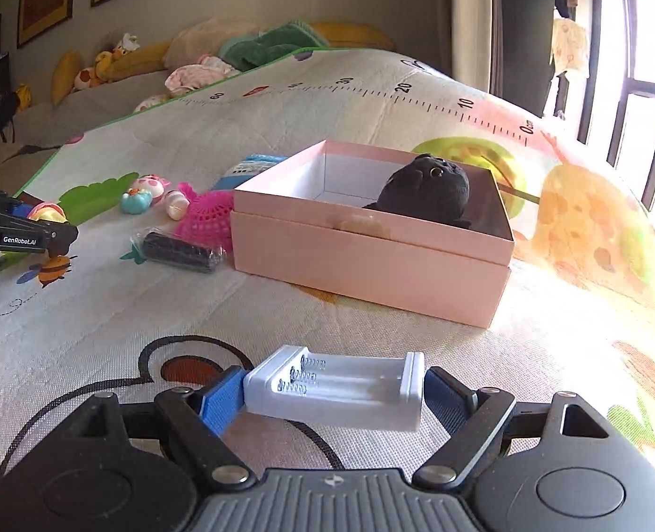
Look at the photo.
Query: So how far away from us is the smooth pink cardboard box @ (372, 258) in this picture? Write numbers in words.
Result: Twenty-three centimetres.
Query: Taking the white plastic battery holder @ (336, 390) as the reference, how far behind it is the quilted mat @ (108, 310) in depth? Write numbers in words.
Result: Ten centimetres.
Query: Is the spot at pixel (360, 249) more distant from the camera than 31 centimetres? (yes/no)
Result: No.
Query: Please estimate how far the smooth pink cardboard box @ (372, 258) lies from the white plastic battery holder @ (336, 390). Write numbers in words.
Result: Twelve centimetres.
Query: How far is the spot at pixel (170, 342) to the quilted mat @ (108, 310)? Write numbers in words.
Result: Seven centimetres.
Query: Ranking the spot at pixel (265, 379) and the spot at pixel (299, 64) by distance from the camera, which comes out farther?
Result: The spot at pixel (299, 64).
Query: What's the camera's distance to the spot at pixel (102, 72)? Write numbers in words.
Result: One hundred nineteen centimetres.
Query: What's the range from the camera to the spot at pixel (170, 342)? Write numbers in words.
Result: Twenty centimetres.
